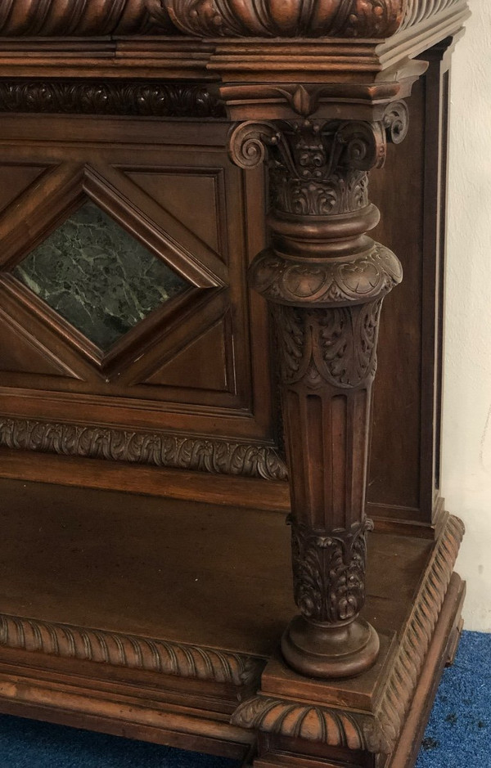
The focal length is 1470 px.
The distance between the lens and the green marble inlay near [98, 276] is 1.95 m.
